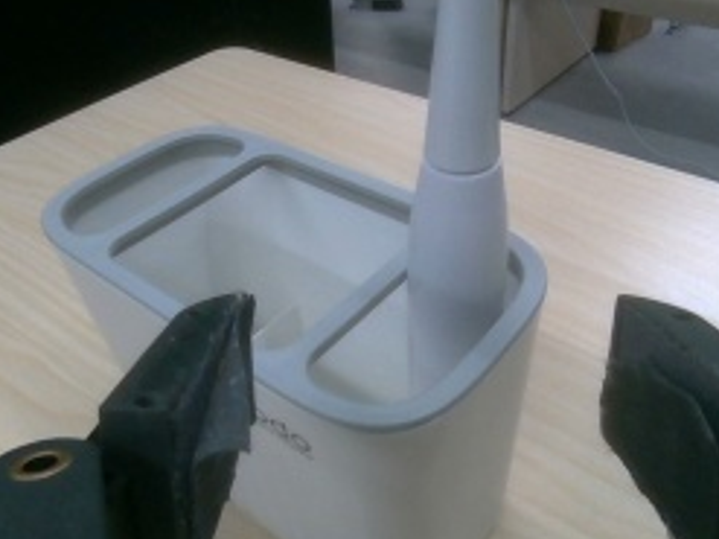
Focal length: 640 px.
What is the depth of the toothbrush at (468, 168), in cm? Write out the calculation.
Actual span ≈ 1.6 cm
Opposite edges: (423, 168), (499, 168)
Apparent span = 499 - 423 = 76 px
Distance from the camera = focal length * actual span / apparent span = 640 * 1.6 / 76 = 13.5 cm
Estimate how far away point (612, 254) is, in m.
0.339
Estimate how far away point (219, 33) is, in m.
1.142
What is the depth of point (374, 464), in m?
0.140
